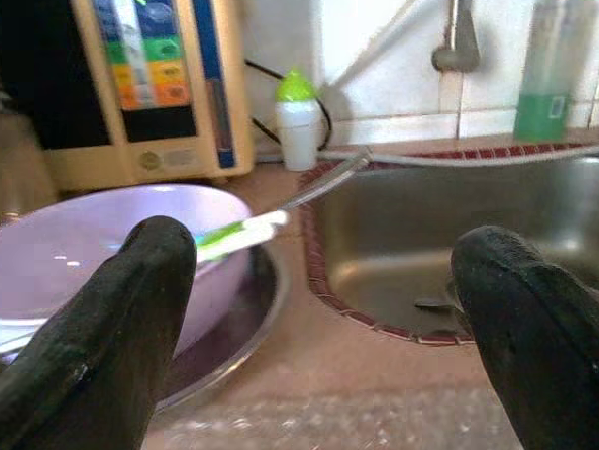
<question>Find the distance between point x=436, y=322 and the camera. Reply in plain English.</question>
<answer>Point x=436, y=322 lies at roughly 44.9 cm from the camera.</answer>
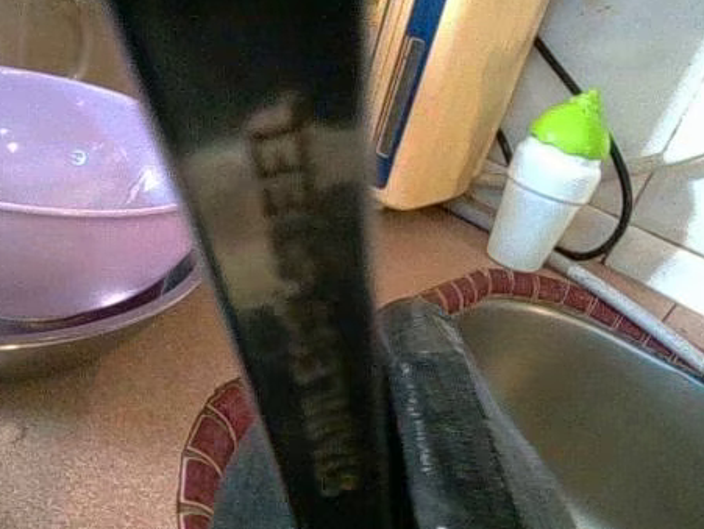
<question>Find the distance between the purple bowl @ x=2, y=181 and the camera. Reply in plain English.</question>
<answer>The purple bowl @ x=2, y=181 lies at roughly 25.1 cm from the camera.</answer>
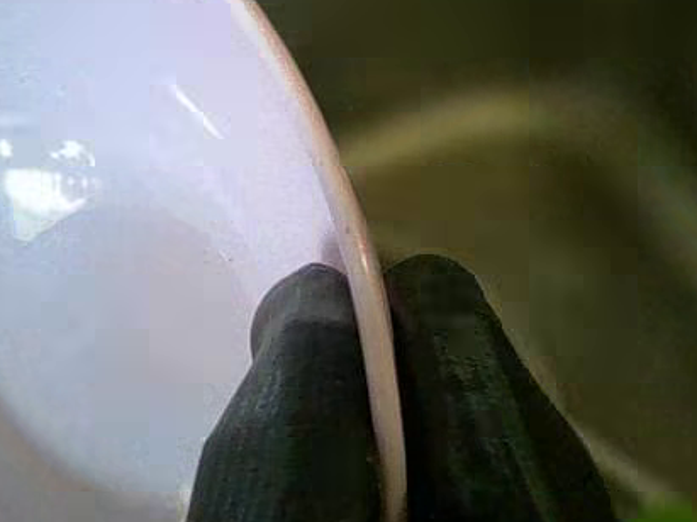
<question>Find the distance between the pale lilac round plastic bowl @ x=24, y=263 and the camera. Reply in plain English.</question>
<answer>The pale lilac round plastic bowl @ x=24, y=263 lies at roughly 12.8 cm from the camera.</answer>
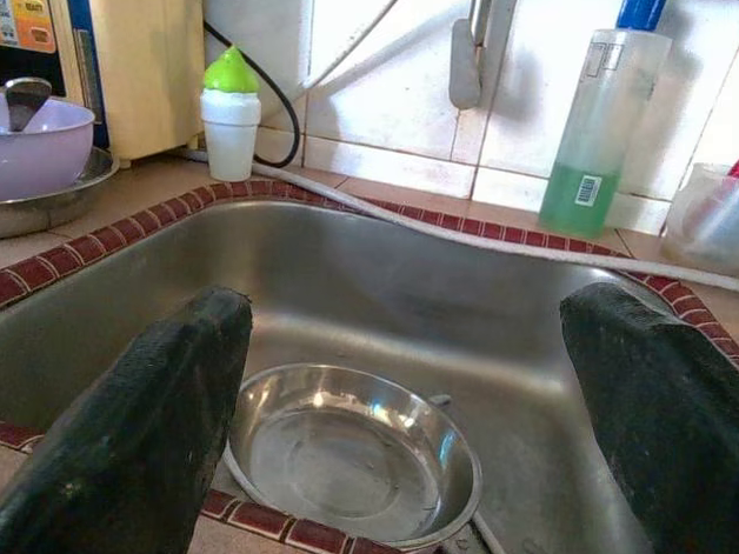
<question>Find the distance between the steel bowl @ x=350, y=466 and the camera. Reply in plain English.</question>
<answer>The steel bowl @ x=350, y=466 lies at roughly 31.6 cm from the camera.</answer>
